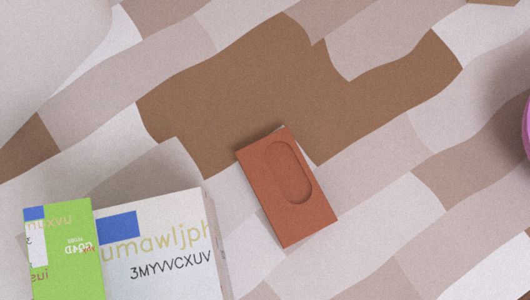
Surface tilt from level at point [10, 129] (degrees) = 90
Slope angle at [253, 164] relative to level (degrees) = 0
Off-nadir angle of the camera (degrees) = 12
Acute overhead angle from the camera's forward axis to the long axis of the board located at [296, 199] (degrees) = 26
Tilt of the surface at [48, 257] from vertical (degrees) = 72
